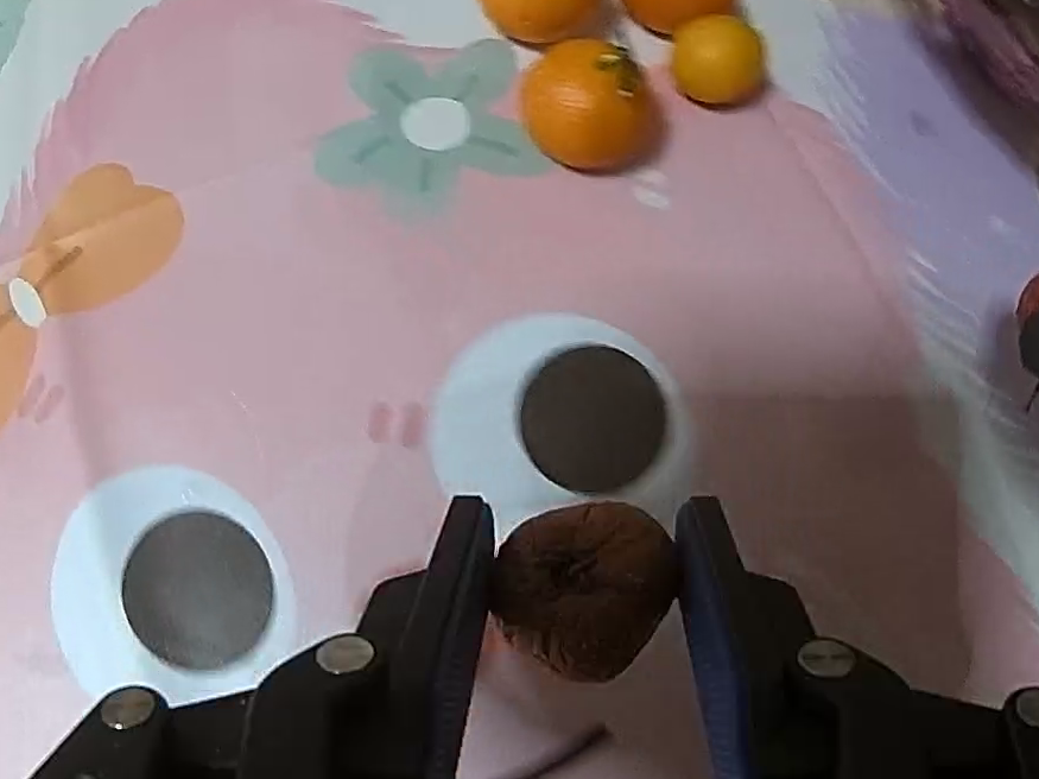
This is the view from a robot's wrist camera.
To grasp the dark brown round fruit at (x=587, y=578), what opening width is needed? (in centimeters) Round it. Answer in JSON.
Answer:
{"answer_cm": 3}
